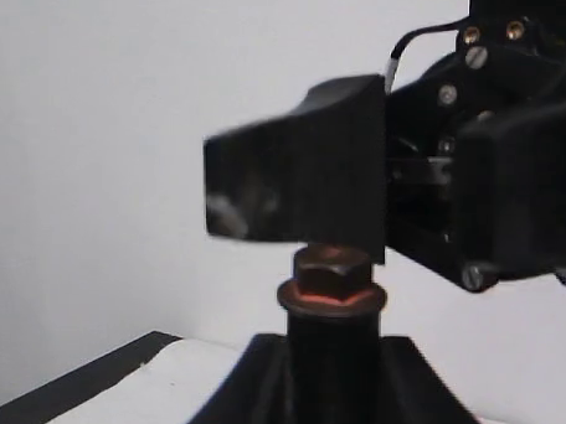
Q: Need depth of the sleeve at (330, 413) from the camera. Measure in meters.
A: 0.108 metres.
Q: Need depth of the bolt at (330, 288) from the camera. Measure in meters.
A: 0.110 metres.
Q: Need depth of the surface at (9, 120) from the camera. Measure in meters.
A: 0.874 metres.
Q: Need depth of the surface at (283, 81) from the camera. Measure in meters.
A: 0.677 metres.
